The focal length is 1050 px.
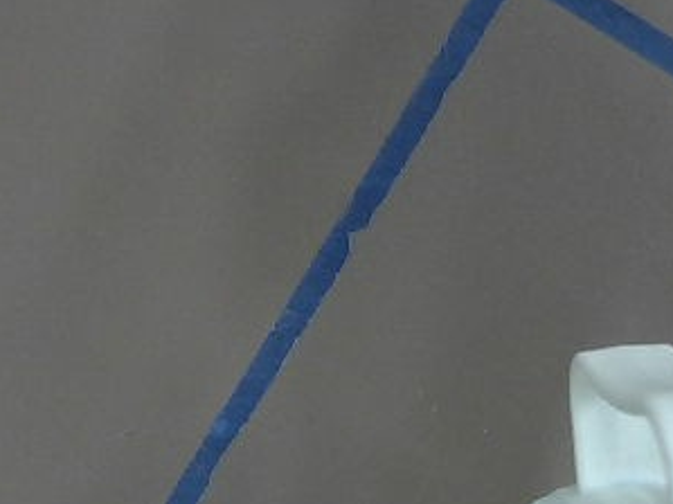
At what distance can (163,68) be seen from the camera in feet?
1.141

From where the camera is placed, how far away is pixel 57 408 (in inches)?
14.51

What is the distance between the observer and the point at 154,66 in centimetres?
34.8

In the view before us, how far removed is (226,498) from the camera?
368mm

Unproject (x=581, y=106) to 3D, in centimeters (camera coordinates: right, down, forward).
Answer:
(7.9, -4.7, 33.7)

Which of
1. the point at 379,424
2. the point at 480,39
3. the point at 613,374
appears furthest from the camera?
the point at 379,424

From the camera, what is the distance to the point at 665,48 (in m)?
0.332

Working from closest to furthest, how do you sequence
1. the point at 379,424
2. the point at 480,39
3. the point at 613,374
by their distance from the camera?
the point at 613,374 → the point at 480,39 → the point at 379,424

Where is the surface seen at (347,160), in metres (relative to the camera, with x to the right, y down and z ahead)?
(0.004, -0.030, 0.347)

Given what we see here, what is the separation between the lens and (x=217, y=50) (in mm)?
345

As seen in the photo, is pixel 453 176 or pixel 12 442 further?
pixel 12 442

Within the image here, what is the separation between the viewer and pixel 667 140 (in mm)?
336

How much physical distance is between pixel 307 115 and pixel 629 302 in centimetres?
12.3

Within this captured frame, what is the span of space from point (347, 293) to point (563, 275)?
73 millimetres

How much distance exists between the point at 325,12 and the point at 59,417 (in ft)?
0.542

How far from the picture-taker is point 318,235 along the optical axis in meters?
0.351

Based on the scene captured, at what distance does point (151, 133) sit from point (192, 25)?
37 mm

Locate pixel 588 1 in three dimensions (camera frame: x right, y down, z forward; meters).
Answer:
(0.080, -0.080, 0.332)

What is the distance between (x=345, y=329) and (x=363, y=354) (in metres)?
0.011

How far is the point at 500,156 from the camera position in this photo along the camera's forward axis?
34.2 centimetres

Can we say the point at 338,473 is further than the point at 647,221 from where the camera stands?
Yes

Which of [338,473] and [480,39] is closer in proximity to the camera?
[480,39]

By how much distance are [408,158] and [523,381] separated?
0.085 meters
